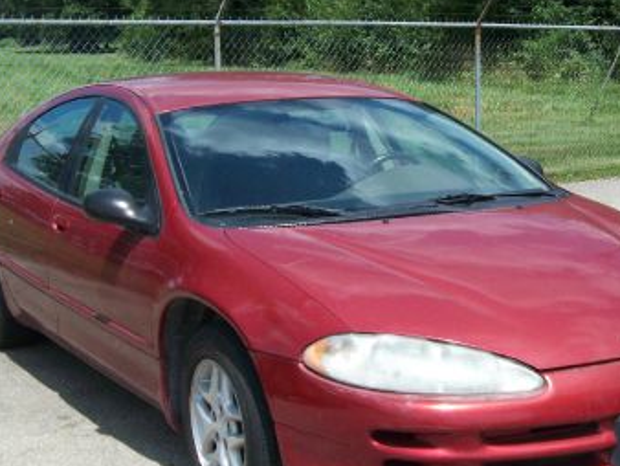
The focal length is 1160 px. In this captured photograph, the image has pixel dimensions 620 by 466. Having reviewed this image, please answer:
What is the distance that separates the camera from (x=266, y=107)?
15.7 feet

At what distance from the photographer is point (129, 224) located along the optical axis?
429cm

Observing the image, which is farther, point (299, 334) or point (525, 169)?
point (525, 169)

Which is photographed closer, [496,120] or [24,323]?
[24,323]

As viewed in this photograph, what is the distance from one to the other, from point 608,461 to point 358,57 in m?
12.7

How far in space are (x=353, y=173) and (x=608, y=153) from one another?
1010 cm

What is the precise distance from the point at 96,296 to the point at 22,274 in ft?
3.16

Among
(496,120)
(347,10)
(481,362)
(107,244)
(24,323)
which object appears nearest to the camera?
(481,362)

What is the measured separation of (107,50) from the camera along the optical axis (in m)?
16.1

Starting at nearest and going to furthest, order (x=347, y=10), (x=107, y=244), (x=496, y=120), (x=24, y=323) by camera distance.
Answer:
(x=107, y=244) → (x=24, y=323) → (x=496, y=120) → (x=347, y=10)

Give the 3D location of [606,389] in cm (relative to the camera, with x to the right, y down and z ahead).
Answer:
(84, 45, 326)

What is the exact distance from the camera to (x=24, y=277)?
5.45 metres

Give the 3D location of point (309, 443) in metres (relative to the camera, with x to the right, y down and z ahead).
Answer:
(0.00, 0.61, 3.40)

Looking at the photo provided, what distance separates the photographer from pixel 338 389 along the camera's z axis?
3290 mm

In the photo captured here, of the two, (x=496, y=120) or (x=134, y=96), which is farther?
(x=496, y=120)

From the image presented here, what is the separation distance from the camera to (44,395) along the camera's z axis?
17.6 feet

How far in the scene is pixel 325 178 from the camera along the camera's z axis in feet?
14.7

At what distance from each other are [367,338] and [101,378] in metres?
2.55

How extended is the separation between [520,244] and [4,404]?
100 inches

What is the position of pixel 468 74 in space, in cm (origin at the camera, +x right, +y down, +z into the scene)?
(203, -203, 1482)

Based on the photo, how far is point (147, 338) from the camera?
4.23 meters

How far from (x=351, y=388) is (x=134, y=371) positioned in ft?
4.51

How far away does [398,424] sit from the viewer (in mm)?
3211
